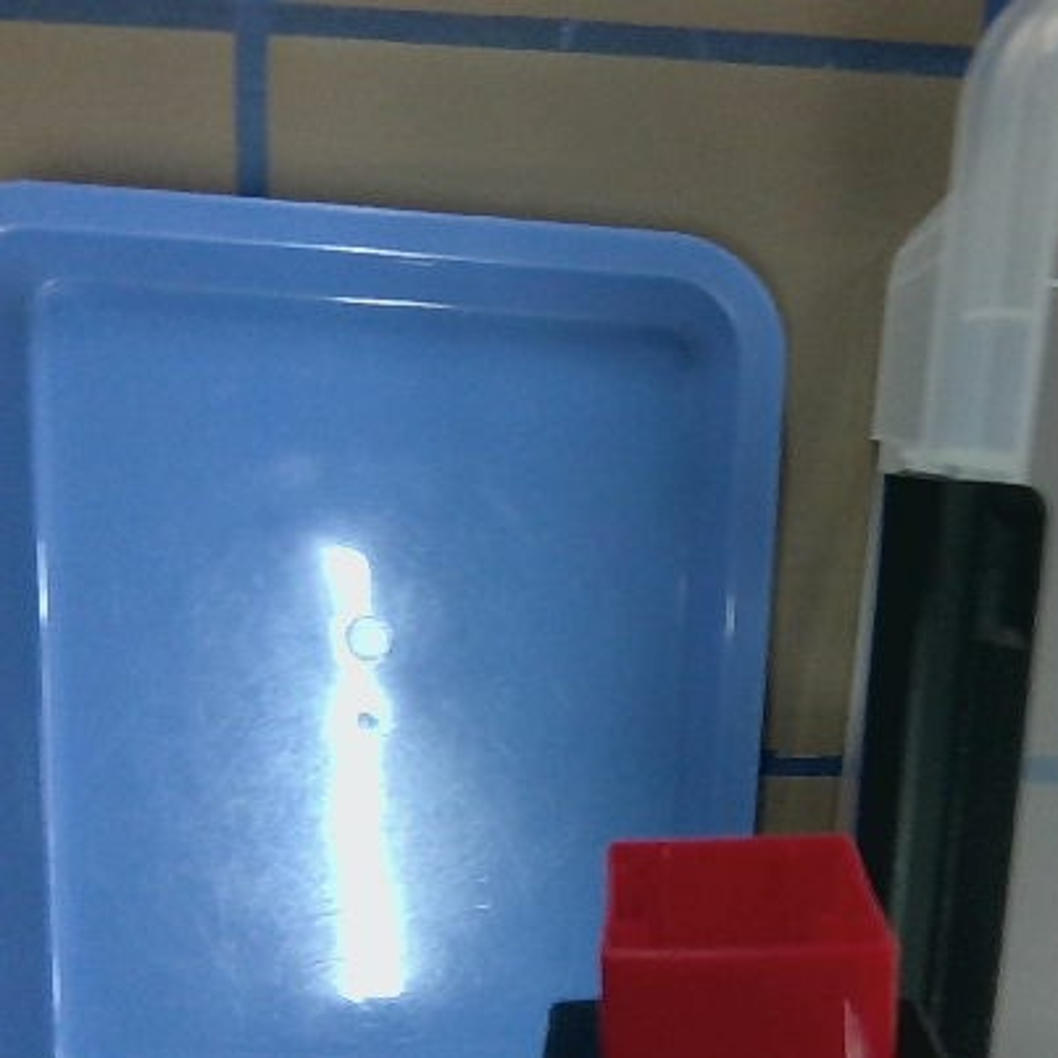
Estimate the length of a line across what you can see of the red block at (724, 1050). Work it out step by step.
Actual size ≈ 3.1 cm
Opposite edges: (604, 1050), (893, 1050)
Size in the image = 893 - 604 = 289 px
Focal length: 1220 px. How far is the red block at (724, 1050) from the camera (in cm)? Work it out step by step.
Depth = focal length * actual size / size in the image = 1220 * 3.1 / 289 = 13.1 cm
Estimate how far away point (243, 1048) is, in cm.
43.6
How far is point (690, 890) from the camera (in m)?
0.144
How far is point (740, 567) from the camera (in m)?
0.393
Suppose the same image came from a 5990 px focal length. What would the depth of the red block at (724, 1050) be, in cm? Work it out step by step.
Depth = focal length * actual size / size in the image = 5990 * 3.1 / 289 = 64.3 cm
